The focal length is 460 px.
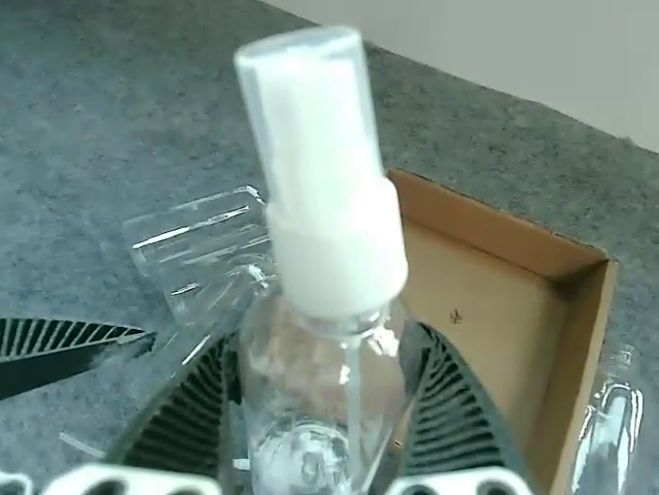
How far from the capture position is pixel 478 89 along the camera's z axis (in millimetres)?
416

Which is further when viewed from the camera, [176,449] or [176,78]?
[176,78]

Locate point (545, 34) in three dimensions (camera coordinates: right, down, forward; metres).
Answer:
(0.159, -0.166, 0.362)

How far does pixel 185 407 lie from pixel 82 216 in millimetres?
287

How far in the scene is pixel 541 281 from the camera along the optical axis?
0.308m

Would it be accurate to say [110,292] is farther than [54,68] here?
No

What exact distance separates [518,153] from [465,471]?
340mm

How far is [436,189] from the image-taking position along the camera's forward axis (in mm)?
299

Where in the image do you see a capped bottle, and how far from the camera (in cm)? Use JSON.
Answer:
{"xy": [310, 418], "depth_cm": 10.4}

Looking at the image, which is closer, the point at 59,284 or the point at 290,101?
the point at 290,101

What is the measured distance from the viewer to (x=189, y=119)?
0.382 metres

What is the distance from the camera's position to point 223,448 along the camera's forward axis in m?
0.086

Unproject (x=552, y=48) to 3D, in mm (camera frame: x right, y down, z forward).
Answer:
(166, -156, 366)

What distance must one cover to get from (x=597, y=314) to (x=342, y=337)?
0.694ft

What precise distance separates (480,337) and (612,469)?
9.5 centimetres

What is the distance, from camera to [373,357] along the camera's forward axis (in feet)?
0.328

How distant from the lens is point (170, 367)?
0.271 m

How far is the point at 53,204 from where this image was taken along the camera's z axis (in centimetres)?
33.1
